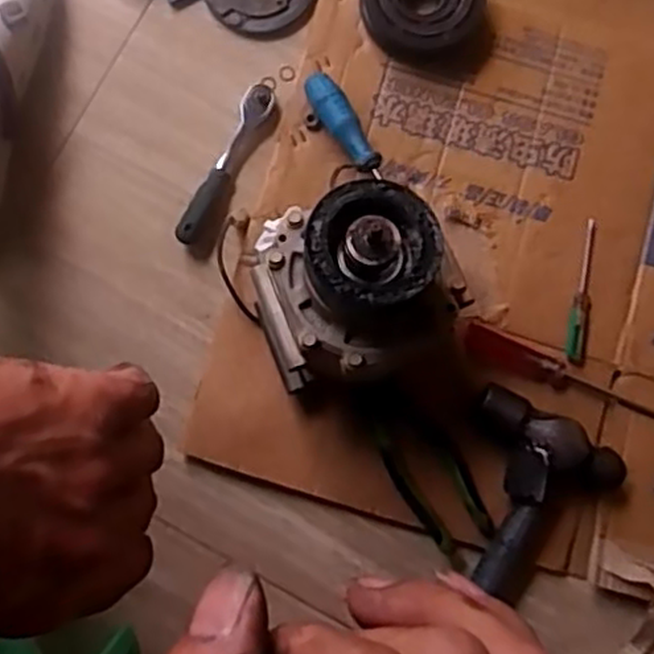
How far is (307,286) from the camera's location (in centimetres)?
54.3

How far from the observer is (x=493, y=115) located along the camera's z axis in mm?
668

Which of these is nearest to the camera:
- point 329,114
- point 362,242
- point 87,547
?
point 87,547

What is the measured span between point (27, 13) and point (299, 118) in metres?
0.240

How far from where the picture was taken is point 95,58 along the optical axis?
0.657 metres

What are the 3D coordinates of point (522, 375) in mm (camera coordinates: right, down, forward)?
(156, 36, 659)

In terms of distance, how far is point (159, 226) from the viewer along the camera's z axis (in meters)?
0.657

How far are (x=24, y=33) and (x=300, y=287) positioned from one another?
0.323 m

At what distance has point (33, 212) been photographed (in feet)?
2.176

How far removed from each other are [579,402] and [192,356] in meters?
0.317

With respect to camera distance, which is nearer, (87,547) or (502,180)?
(87,547)

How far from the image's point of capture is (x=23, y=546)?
24.2cm

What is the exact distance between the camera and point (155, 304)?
2.182 feet

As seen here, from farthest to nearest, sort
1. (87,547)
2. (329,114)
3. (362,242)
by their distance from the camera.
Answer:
(329,114)
(362,242)
(87,547)

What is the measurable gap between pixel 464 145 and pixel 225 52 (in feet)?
0.727

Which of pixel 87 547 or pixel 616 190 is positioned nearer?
pixel 87 547

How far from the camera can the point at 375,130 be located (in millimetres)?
664

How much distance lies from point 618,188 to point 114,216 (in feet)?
1.394

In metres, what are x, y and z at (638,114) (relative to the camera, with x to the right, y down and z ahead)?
(0.263, -0.182, 0.670)

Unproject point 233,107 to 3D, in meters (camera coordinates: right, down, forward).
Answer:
(-0.081, -0.188, 0.655)

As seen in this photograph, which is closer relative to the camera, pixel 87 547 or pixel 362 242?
pixel 87 547

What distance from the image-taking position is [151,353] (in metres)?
0.665

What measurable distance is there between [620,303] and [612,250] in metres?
0.044
